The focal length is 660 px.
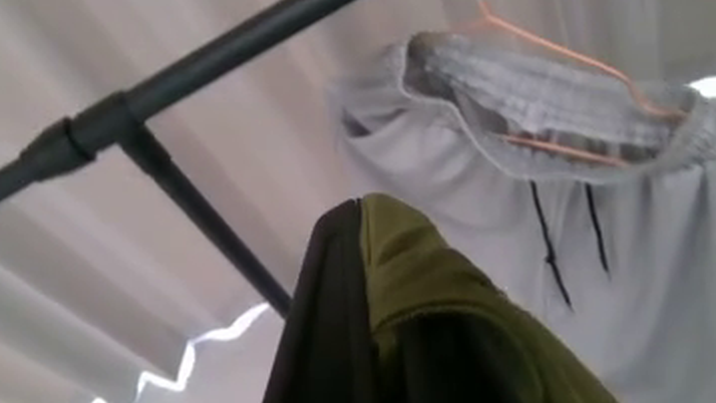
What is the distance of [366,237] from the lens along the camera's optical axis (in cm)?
8.9

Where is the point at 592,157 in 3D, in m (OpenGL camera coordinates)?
(0.181, 0.033, -0.522)

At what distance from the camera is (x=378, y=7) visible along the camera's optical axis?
3.841 ft

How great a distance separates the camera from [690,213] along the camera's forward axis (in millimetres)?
500

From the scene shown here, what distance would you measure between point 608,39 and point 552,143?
968mm

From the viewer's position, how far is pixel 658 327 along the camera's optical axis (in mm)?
647

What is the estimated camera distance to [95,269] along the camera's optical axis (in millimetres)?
1391

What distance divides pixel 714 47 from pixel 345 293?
167.4 centimetres

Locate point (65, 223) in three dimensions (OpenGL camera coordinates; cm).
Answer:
(-59.7, -4.6, -128.1)

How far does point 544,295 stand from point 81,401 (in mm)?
1429

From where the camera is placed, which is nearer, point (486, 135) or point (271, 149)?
point (486, 135)

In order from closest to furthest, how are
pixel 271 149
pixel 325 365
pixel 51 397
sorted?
pixel 325 365 < pixel 271 149 < pixel 51 397

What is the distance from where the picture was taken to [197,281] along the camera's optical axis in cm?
153.0

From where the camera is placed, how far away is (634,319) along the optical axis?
2.160 ft

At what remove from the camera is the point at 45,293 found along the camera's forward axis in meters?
1.39

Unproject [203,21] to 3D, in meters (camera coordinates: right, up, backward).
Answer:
(-0.265, 0.306, -1.112)

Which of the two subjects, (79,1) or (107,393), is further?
(107,393)

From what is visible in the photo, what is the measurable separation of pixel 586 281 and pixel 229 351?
1.24m

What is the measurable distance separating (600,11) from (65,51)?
3.312 ft

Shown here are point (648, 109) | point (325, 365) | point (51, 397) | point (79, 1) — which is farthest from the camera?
point (51, 397)

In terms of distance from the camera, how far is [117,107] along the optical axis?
0.43 meters

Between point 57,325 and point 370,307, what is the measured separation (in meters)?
1.58
